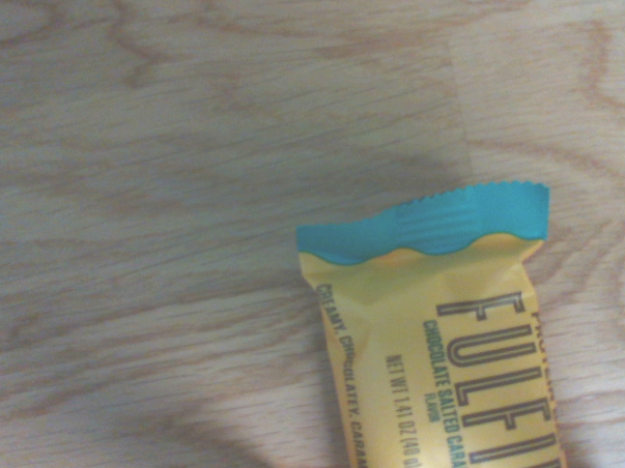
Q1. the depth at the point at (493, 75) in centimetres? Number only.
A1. 19

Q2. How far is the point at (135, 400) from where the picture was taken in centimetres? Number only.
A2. 19

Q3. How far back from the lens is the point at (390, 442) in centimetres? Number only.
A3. 16

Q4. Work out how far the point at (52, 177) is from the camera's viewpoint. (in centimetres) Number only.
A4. 19

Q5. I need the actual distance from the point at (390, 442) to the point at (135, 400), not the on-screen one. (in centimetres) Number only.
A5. 8

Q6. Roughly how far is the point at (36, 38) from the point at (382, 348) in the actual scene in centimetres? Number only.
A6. 14

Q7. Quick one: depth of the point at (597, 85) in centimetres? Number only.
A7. 19

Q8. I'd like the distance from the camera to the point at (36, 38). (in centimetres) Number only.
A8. 19

